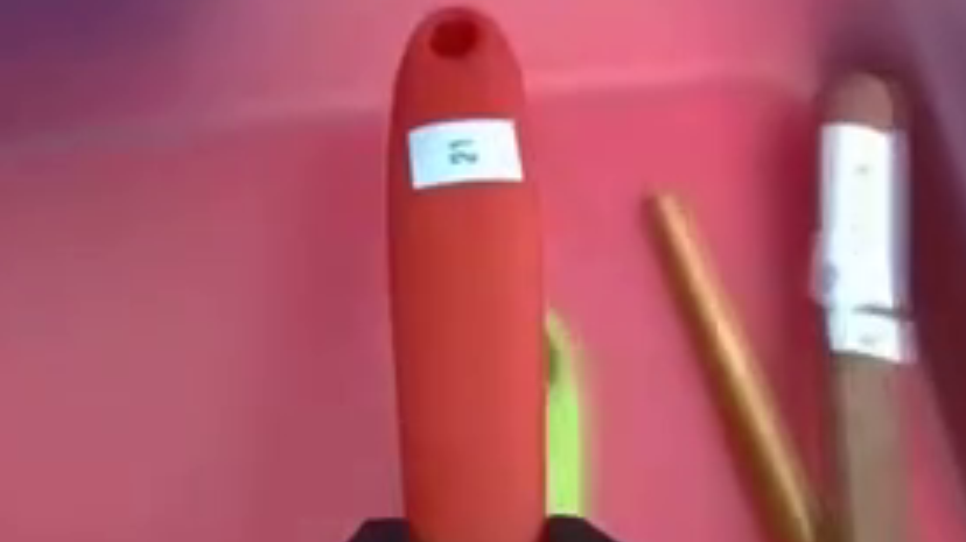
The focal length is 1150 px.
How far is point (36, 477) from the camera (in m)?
0.13
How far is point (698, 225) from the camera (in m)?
0.17
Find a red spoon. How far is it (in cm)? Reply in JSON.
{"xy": [456, 400], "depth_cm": 9.8}
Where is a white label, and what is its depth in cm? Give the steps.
Position in the image: (456, 152)
Endpoints: (406, 158), (517, 146)
Span in pixels = sqrt((517 - 406)^2 + (158 - 146)^2) = 112 px
Real span: about 1.0 cm
Depth = focal length * real span / span in pixels = 1150 * 1.0 / 112 = 10.3 cm
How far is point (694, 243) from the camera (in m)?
0.17
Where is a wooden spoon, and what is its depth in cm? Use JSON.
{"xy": [862, 365], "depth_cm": 16.9}
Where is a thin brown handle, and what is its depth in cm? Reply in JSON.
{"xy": [740, 400], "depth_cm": 16.4}
